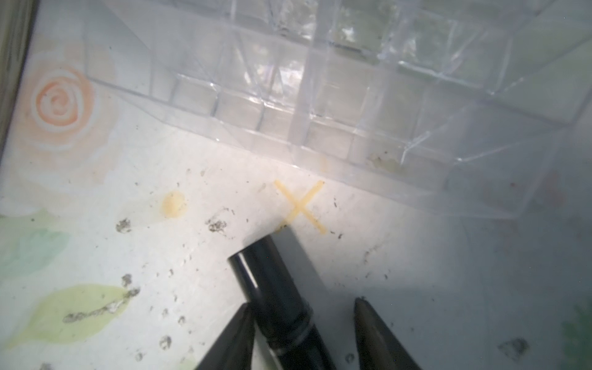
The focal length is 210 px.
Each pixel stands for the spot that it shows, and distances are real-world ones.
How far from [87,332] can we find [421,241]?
167 mm

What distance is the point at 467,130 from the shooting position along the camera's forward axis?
10.0 centimetres

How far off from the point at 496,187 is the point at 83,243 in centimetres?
20.4

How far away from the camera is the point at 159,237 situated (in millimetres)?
103

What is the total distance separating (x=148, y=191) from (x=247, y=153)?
54mm

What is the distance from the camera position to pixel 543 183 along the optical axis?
9.7 cm

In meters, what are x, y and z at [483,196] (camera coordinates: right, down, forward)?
(0.087, 0.002, 0.098)

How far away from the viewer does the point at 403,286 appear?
0.097m

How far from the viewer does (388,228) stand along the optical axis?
0.099 m

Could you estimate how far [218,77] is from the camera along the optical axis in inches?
4.26

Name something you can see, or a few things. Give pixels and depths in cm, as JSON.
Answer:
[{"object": "loose black lipstick", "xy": [275, 288], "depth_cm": 8.6}, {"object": "organizer", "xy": [320, 127], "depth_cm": 10.3}, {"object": "worktop", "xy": [160, 243], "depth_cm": 10.3}]

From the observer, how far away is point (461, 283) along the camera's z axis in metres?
0.095

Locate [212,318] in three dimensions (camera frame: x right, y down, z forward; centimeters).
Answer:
(-4.1, 5.6, 10.0)

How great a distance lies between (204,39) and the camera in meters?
0.110

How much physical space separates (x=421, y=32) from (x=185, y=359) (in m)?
0.188
